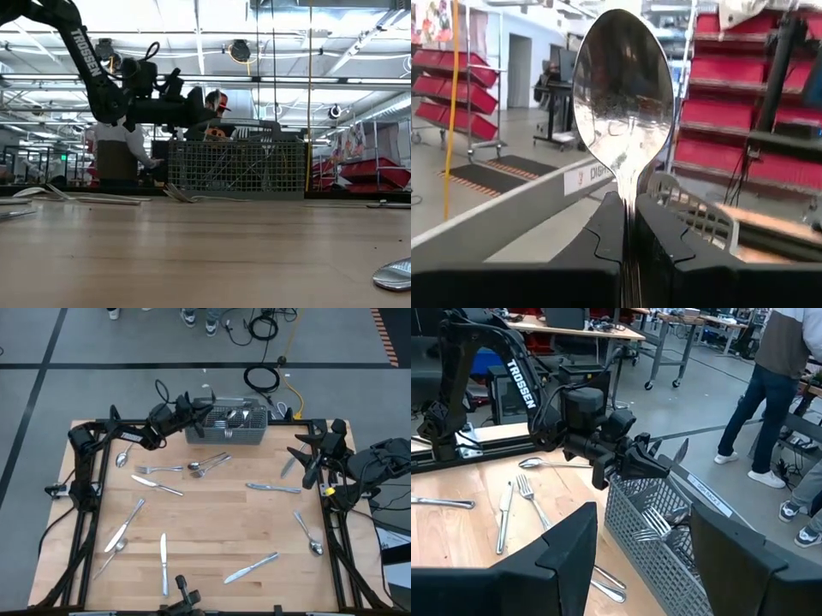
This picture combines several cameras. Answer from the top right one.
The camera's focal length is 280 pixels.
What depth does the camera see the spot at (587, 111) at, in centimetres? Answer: 11.3 centimetres
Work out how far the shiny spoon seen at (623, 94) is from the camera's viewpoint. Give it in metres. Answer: 0.112 metres
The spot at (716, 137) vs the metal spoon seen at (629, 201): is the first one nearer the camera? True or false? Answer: false
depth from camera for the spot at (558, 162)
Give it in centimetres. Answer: 336.1 centimetres
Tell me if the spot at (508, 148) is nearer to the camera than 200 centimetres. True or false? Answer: false
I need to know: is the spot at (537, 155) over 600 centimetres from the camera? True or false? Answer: false
